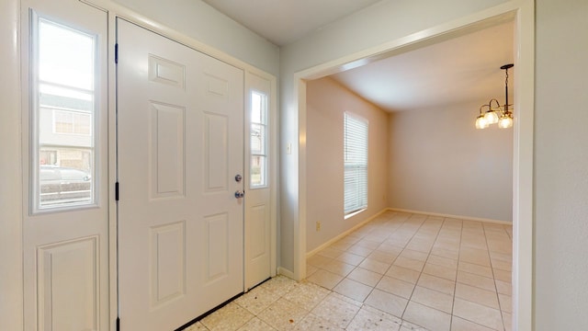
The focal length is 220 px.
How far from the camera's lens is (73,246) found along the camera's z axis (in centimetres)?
118

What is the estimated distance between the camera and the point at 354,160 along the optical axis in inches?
166

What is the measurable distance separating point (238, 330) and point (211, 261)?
54 centimetres

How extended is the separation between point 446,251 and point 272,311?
262cm

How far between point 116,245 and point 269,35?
2.15m

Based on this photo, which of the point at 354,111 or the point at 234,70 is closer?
the point at 234,70

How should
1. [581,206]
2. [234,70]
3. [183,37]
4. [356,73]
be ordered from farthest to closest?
1. [356,73]
2. [234,70]
3. [183,37]
4. [581,206]

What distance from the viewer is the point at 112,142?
1.29m

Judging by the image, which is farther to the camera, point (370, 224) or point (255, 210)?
point (370, 224)

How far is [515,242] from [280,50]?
2.54 m

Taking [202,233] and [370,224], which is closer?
[202,233]

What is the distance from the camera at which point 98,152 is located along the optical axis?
125 cm

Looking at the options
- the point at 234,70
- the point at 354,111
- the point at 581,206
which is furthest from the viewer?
the point at 354,111

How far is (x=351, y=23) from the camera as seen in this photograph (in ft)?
6.24

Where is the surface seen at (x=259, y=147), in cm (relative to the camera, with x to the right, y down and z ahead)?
(-35, -18, 223)

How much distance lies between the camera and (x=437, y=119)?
5062mm

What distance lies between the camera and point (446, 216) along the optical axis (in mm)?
4961

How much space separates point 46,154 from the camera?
111cm

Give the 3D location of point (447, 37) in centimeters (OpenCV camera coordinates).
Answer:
(106, -89, 151)

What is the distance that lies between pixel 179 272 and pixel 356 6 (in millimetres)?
2496

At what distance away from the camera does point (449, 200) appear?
16.3ft

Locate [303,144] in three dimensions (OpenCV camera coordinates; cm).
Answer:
(10, -22, 231)

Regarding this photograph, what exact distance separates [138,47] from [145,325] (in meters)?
1.80
